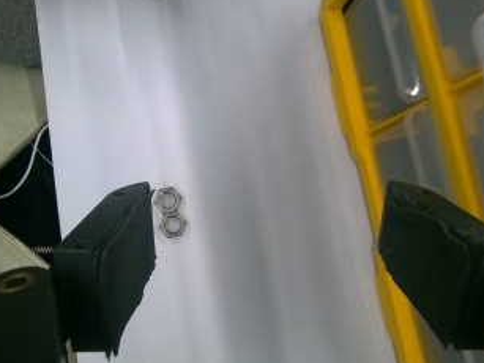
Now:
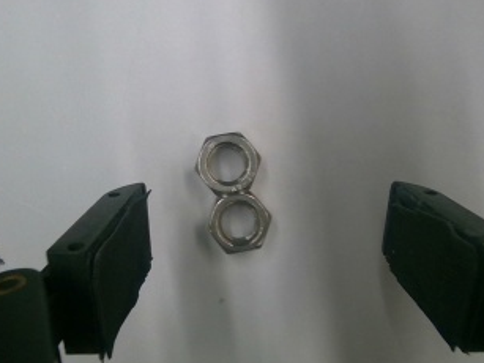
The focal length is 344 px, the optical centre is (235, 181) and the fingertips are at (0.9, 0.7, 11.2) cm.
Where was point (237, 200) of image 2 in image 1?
[171, 215]
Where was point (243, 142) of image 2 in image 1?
[174, 191]
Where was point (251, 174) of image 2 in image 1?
[178, 204]
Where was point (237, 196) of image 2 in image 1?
[172, 214]
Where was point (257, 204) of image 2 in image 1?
[180, 217]
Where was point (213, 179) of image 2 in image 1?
[161, 206]
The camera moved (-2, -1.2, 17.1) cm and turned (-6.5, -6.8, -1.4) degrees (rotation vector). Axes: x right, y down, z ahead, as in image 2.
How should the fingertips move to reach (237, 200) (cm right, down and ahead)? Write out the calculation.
In image 1: (171, 215)
Lens distortion: small
Without the rotation = (171, 215) rotated by (6.5, 6.8, 1.4) degrees = (212, 175)
Parallax in x = 212 − 237 = -25 px
Pixels from centre = 212 − 235 = -23 px
Depth = (focal length × move right − pixels from centre × move ahead) ÷ parallax = (344 × (-2) − (-23) × 17.1) ÷ (-25) = (-688 − (-393.3)) ÷ (-25) = -294.7 ÷ (-25) = 11.8 cm
Right of the camera = (x − centre x) × depth ÷ focal length = (237 − 235) × 11.8 ÷ 344 = 0.1 cm
Down from the camera = (y − centre y) × depth ÷ focal length = (200 − 181) × 11.8 ÷ 344 = 0.7 cm
Offset = (right, down, depth) − fingertips = (0.1, 0.7, 11.8) − (0.9, 0.7, 11.2) = (-0.8, 0.0, 0.6) cm
Would the fingertips close on that exact spot? maybe
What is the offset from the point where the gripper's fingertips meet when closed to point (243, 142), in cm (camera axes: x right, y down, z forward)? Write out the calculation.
In image 1: (174, 191)
Lens distortion: small, but the point shifts too little to triangulate reliably
Depth by eye ≈ 12.4 cm
Right of the camera = (x − centre x) × depth ÷ focal length = (243 − 235) × 12.4 ÷ 344 = 0.3 cm
Down from the camera = (y − centre y) × depth ÷ focal length = (142 − 181) × 12.4 ÷ 344 = -1.4 cm
Offset = (right, down, depth) − fingertips = (0.3, -1.4, 12.4) − (0.9, 0.7, 11.2) = (-0.6, -2.1, 1.2) cm
Would the fingertips close on that exact spot? no
